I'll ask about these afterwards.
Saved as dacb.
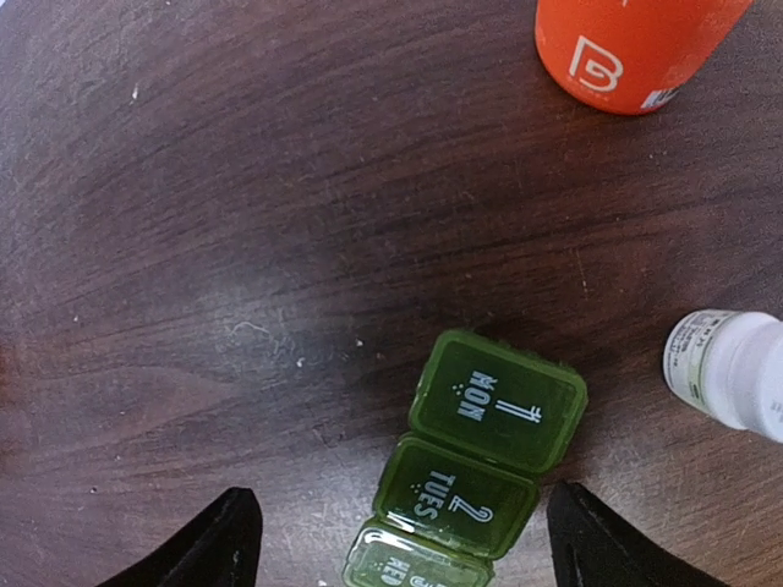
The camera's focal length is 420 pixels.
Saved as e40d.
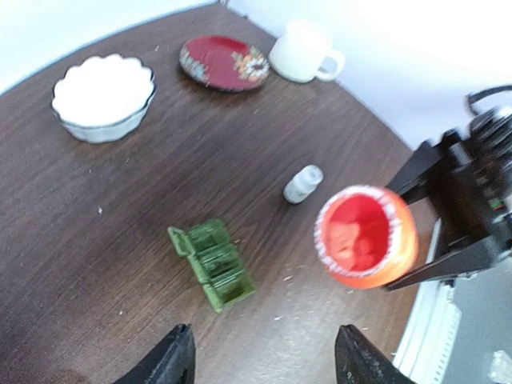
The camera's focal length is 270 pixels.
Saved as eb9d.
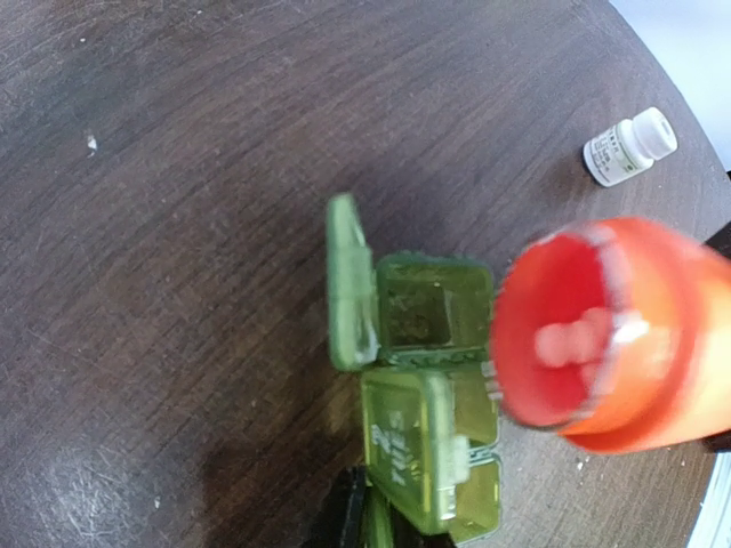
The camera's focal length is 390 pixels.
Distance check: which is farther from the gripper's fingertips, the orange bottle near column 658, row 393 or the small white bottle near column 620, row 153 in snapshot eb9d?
The small white bottle.
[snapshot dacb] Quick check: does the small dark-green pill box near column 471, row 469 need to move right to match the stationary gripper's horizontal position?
No.
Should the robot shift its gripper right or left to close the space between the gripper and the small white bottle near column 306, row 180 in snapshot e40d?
Right.
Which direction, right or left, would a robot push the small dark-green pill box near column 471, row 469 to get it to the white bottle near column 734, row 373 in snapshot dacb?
Right.
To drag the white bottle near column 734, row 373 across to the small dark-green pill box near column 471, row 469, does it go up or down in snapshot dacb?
Down.
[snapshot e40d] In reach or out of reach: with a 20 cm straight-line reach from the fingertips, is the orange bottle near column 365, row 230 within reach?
Yes.
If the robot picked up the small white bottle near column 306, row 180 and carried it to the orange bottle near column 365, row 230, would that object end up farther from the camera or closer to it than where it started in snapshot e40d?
Closer.
